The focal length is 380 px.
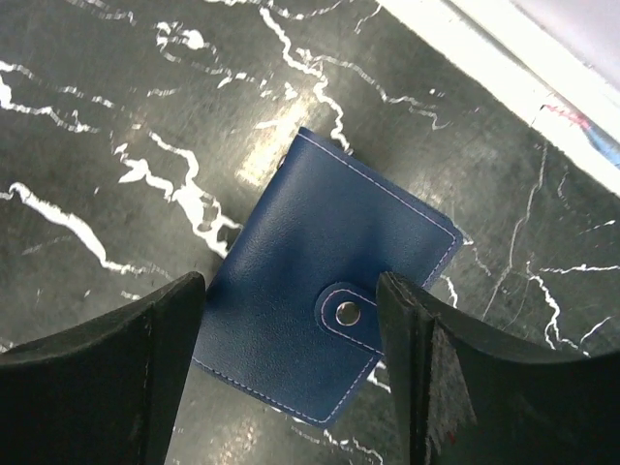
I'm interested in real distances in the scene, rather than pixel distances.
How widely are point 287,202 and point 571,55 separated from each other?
124mm

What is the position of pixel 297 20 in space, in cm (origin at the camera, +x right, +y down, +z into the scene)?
(-0.5, -8.2, 14.5)

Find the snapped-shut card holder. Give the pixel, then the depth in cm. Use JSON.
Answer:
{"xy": [325, 262], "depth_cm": 14.6}

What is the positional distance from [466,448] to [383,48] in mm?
135

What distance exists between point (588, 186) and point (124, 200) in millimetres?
194

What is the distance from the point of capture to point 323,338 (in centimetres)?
15.2

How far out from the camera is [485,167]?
0.511ft

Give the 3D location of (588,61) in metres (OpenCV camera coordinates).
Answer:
(0.108, -0.068, 0.146)

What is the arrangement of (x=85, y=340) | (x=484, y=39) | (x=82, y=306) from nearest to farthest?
(x=85, y=340) → (x=484, y=39) → (x=82, y=306)

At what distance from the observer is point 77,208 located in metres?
0.159

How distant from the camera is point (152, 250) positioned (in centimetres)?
16.3

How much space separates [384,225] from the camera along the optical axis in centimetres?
14.4

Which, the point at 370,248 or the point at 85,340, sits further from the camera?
the point at 370,248

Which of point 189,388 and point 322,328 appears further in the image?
point 189,388

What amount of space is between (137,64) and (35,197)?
7.0 centimetres

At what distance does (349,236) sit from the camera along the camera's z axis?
14.4 centimetres

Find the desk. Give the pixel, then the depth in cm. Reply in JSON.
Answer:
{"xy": [97, 145], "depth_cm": 15.4}

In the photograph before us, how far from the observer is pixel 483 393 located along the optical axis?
0.208 feet

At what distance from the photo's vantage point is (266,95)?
0.150 meters
